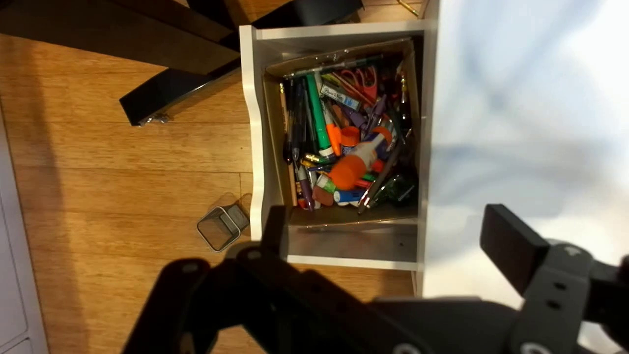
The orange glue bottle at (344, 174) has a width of 0.038 m.
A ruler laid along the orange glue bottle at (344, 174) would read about 0.113 m.
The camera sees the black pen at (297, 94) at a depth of 0.549 m.
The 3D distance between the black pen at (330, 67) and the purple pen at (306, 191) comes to 0.189 m.
